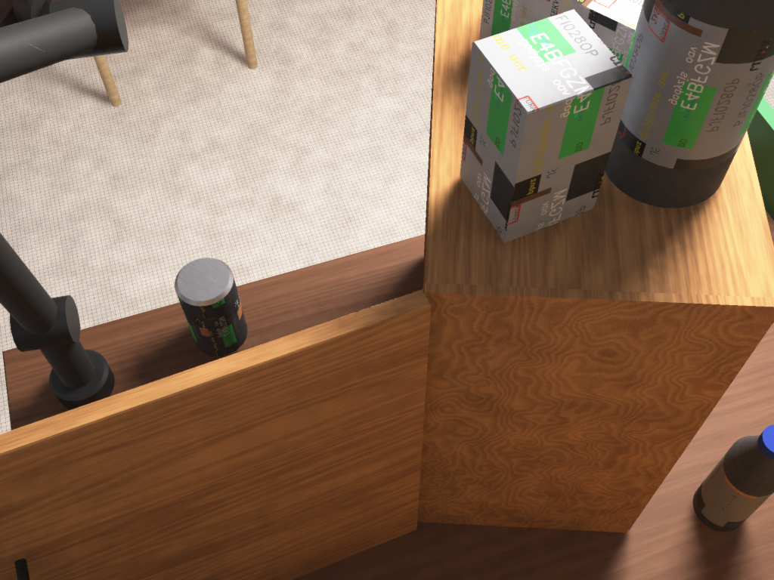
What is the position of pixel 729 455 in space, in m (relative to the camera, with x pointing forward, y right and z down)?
(0.858, 0.335, 0.162)

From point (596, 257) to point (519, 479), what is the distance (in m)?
0.319

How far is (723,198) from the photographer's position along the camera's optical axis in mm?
613

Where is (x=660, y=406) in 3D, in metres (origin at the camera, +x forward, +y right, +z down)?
(0.689, 0.216, 0.092)

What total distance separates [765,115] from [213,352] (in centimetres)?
76.7

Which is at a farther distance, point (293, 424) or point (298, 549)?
point (298, 549)

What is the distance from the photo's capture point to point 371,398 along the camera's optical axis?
0.642 meters

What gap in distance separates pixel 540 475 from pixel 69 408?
554mm

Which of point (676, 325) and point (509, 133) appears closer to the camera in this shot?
point (509, 133)

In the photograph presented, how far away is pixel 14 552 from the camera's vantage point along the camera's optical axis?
2.028 ft

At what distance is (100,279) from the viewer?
2.023 metres

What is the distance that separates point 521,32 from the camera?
52.7cm

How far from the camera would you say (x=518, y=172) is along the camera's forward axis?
53.2 cm

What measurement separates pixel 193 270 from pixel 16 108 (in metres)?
1.616

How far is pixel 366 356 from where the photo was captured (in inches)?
23.18

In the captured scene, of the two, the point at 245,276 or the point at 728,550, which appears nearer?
the point at 728,550

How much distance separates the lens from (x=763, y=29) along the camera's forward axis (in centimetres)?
48.0

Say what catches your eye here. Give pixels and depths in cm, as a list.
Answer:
- box (540, 122): 50.3 cm
